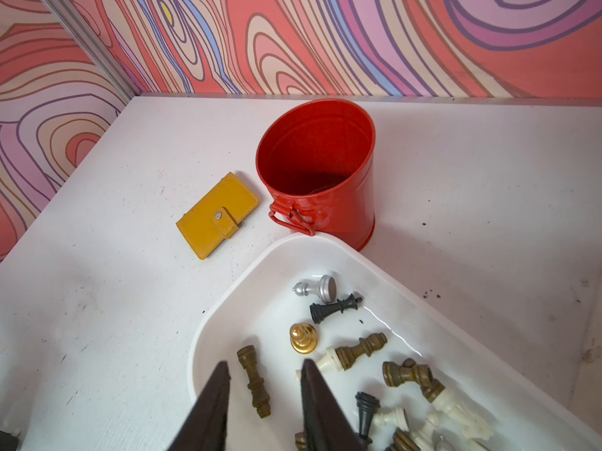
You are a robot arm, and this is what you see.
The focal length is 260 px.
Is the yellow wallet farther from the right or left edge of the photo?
Right
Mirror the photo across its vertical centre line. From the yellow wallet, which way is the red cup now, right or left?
Left
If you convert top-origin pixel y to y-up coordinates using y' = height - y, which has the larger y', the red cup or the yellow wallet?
The red cup
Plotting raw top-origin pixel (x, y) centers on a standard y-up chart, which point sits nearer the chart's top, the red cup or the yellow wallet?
The yellow wallet
